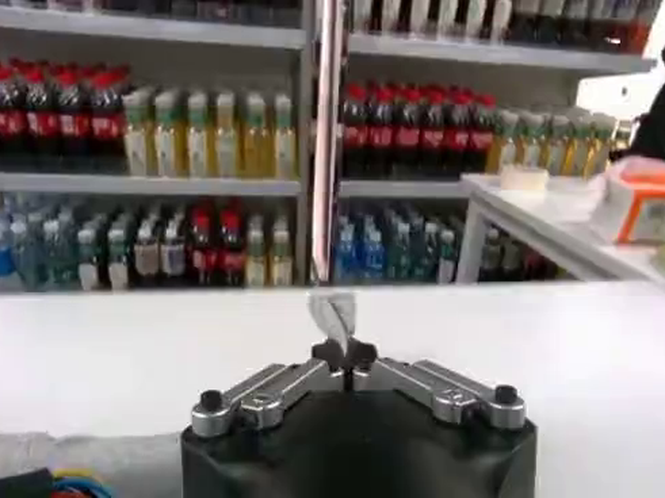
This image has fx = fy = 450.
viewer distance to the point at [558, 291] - 48.6cm
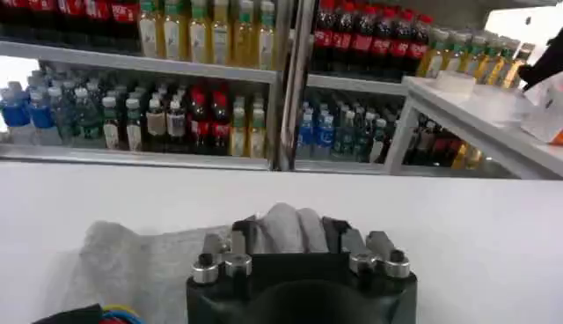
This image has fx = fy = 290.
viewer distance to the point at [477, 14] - 99.6cm
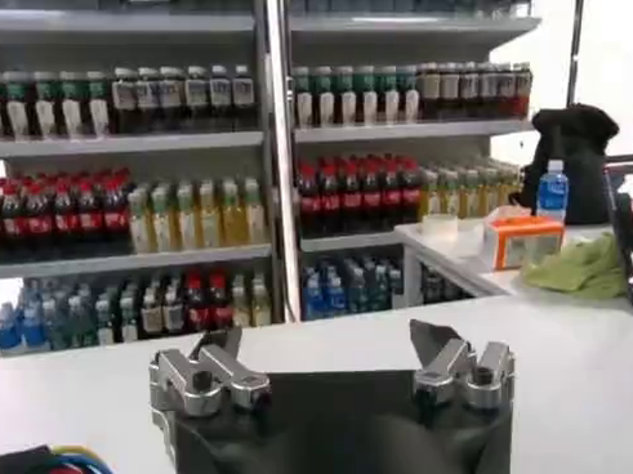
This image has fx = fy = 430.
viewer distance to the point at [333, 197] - 142.7cm
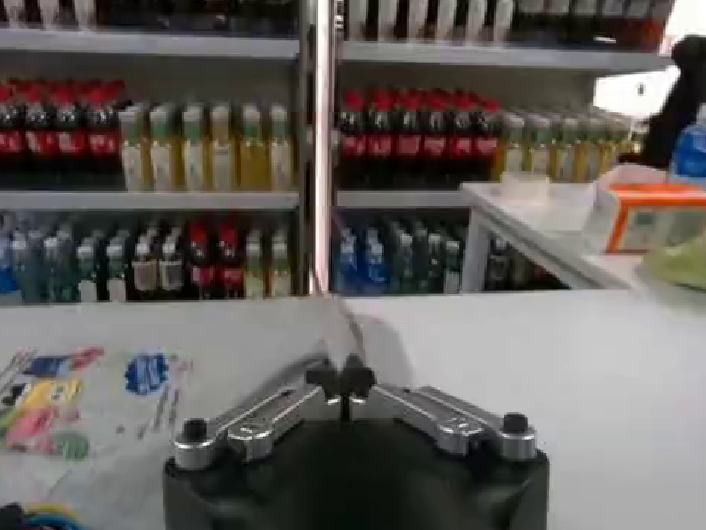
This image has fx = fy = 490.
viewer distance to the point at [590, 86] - 164.4cm
